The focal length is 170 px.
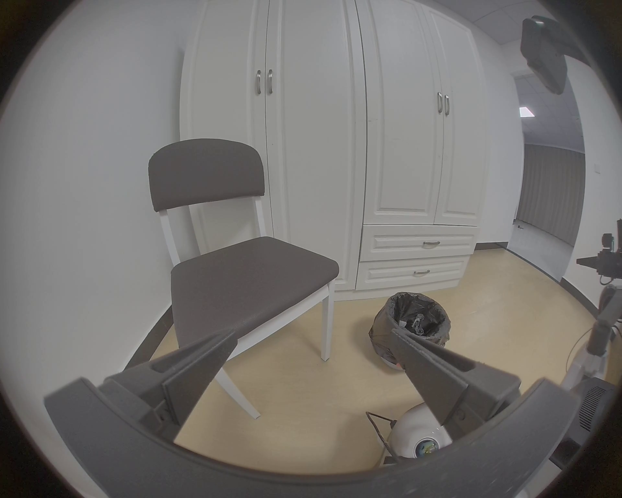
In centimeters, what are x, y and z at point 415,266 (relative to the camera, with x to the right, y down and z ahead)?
(58.4, 9.1, 83.7)

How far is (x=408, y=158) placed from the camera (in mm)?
613

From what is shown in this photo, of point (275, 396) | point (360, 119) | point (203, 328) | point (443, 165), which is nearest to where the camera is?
point (203, 328)

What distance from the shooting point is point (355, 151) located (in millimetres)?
604

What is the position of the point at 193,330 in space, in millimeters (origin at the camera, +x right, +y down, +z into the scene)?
(-183, 126, 215)

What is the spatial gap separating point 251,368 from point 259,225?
570mm

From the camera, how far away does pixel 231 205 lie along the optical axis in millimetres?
673

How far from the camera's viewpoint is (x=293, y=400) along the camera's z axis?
449mm

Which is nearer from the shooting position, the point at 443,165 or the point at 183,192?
the point at 183,192

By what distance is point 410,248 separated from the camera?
781mm

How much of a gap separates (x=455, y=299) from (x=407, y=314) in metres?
0.582

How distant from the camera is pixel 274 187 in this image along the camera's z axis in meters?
0.655

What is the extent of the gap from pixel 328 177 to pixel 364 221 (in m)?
0.251

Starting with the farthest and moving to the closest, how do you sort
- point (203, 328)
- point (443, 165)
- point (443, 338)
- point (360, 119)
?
1. point (443, 165)
2. point (360, 119)
3. point (443, 338)
4. point (203, 328)

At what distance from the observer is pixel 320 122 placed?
21.77 inches

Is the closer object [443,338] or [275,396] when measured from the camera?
[443,338]

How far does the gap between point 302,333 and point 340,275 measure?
34.0cm

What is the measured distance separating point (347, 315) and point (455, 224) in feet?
2.560

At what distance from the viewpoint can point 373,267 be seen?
2.715ft

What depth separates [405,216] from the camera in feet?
2.368

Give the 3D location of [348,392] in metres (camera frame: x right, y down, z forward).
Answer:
(0.133, 0.499, 0.468)

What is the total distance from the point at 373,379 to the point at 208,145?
0.989m
